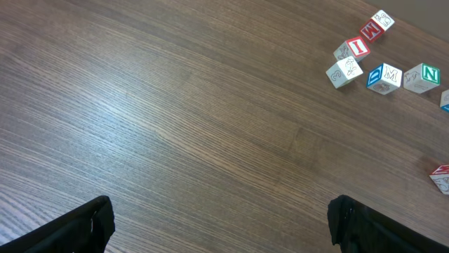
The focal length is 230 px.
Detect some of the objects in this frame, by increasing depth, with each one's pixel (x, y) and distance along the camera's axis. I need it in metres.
1. white letter block: [346, 70]; 0.313 m
2. white letter block: [384, 79]; 0.318 m
3. white letter block: [356, 47]; 0.326 m
4. white letter block: [424, 77]; 0.330 m

